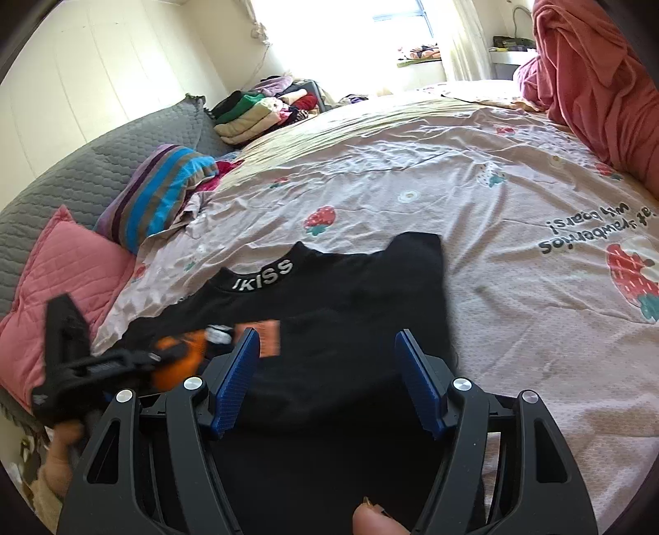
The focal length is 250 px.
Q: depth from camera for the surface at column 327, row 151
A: 24.5 inches
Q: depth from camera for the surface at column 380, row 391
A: 6.3 inches
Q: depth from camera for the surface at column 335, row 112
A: 51.1 inches
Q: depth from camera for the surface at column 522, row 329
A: 6.2 inches
